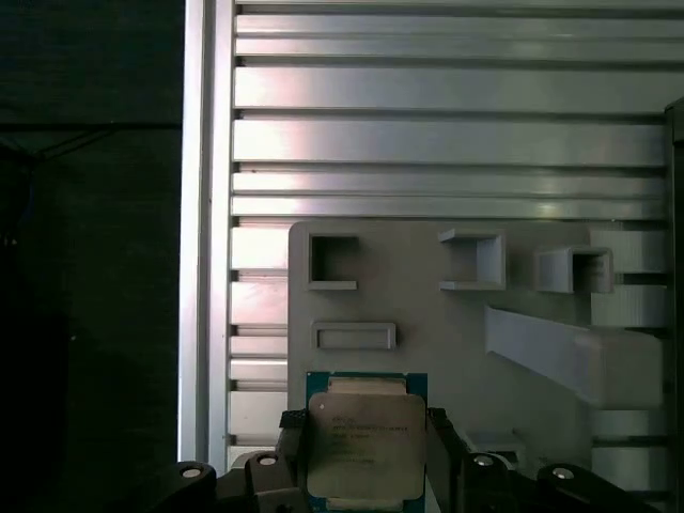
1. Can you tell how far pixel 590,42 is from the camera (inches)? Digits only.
12.4
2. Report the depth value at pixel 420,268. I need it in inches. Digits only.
11.9
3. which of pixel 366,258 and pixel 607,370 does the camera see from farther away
pixel 366,258
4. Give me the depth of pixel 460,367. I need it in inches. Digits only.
11.9
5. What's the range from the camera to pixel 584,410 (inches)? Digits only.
11.9
